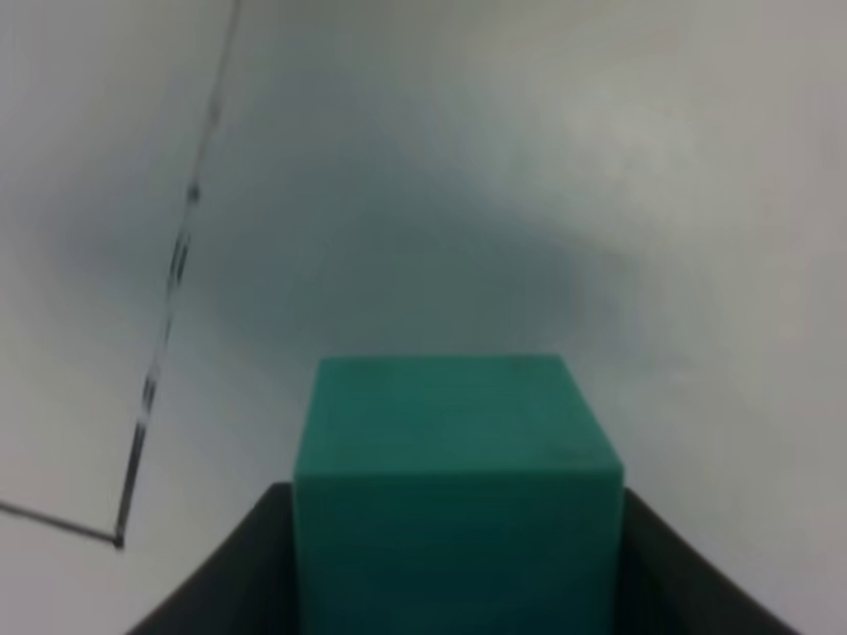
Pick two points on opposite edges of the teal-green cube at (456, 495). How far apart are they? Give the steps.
Actual span ≈ 4.1 cm
Edge pixels: (294, 495), (621, 495)
Span in pixels = 621 - 294 = 327 px
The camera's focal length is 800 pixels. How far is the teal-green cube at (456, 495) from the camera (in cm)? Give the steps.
Distance = focal length × actual span / span in pixels = 800 × 4.1 / 327 = 10.0 cm
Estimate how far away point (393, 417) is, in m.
0.117
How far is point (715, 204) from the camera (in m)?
0.185
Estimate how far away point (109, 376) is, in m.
0.200
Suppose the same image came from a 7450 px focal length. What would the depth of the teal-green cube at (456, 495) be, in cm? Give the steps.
Distance = focal length × actual span / span in pixels = 7450 × 4.1 / 327 = 93.4 cm
